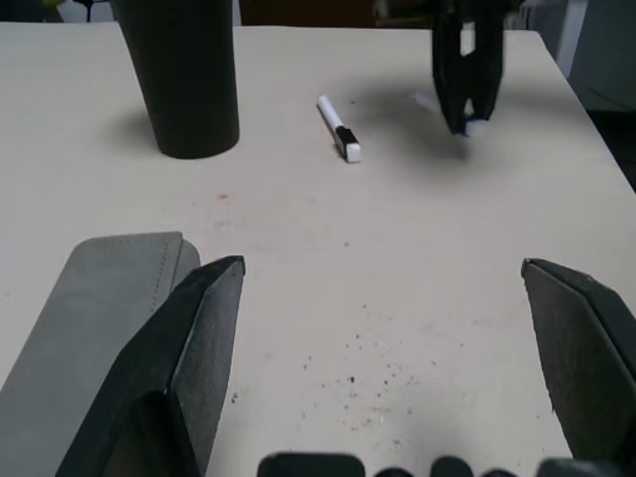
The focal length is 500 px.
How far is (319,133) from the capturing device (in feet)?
1.207

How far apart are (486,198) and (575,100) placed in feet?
0.607

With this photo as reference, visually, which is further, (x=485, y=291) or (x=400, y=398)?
(x=485, y=291)

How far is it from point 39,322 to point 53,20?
69.00 inches

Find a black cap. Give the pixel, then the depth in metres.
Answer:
[346, 138], 0.335 metres

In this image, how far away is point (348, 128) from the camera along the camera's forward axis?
0.374 meters

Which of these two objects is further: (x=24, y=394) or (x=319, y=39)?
(x=319, y=39)

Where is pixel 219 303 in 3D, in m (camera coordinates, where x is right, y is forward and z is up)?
(-0.021, 0.107, -0.014)

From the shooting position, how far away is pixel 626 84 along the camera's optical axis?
1769 mm

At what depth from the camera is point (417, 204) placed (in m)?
0.286

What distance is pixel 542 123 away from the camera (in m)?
0.367

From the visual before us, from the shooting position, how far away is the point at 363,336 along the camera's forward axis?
0.209 meters

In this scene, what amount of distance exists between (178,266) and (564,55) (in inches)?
52.53

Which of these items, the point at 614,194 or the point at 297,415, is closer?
the point at 297,415

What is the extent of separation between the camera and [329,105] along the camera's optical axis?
1.282 ft

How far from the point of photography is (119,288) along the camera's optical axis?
7.92 inches

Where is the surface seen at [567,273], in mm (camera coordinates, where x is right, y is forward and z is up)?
(54, 103, -8)
